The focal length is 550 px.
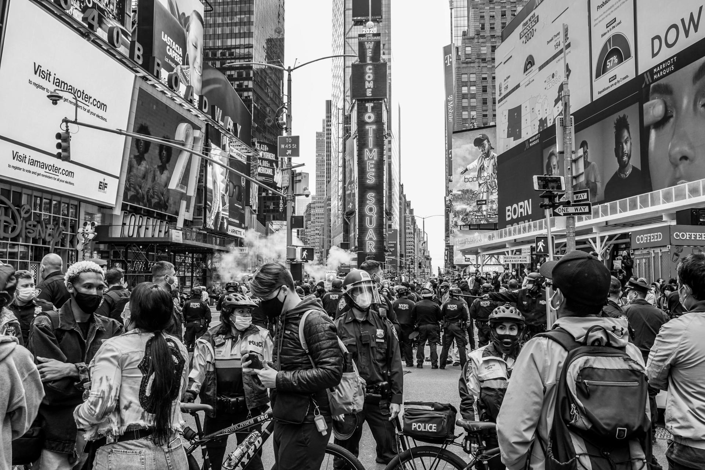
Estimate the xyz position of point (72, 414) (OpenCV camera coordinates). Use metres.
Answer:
(-1.85, 1.19, 3.62)

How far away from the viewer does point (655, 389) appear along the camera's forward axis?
3.64 m

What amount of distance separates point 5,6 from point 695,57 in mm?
33848

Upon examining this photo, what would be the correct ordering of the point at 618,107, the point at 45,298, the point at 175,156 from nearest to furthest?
1. the point at 45,298
2. the point at 618,107
3. the point at 175,156

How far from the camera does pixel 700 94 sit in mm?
28531

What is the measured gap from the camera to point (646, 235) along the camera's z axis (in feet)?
51.0

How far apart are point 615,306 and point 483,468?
152 inches

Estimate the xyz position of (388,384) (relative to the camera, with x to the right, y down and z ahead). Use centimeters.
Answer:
(35, 144, 522)

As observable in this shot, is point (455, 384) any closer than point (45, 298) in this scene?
No

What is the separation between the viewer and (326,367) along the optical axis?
3.42 meters

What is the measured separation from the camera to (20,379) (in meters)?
2.78

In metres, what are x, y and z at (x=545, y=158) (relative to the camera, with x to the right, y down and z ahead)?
(16.84, -6.64, 47.56)

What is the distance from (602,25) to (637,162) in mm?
11459

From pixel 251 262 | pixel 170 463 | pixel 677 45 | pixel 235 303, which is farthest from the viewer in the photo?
pixel 251 262

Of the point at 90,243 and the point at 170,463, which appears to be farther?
the point at 90,243

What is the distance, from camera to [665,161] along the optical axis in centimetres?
3162

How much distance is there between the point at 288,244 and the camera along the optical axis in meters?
15.0

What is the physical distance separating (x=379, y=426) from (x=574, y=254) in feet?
11.3

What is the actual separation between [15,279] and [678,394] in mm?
4347

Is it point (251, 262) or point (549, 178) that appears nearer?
point (549, 178)

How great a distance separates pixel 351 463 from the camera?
4.30 m

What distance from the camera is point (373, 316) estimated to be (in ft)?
18.4

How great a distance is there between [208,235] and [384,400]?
4699cm
